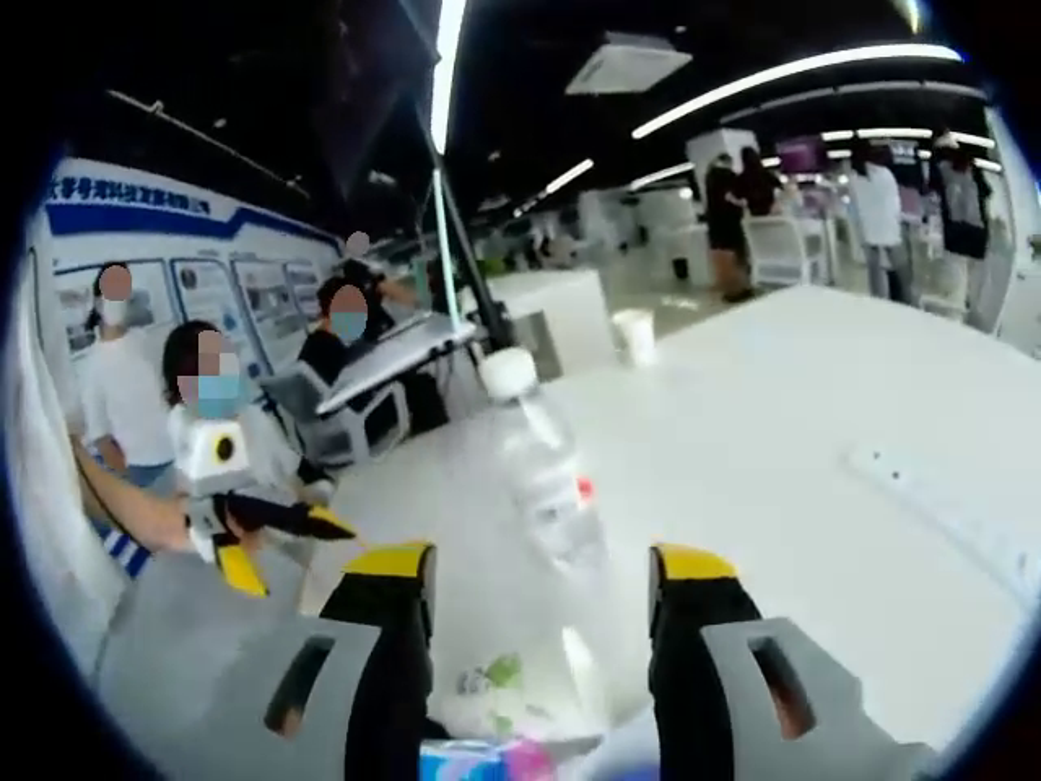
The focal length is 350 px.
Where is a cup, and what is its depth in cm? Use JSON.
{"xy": [635, 324], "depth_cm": 53.3}
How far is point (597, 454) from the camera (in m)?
0.388
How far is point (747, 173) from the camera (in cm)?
208.0
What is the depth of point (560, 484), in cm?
21.0
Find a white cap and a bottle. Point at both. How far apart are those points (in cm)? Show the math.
White cap: at (508, 373), depth ≈ 19.4 cm
Bottle: at (550, 488), depth ≈ 21.0 cm
Offset across the image ≈ 7.5 cm
Depth offset = 21.0 − 19.4 = 1.6 cm
Total distance = √(offset across the image² + depth offset²) = √(7.5² + 1.6²) = 7.7 cm
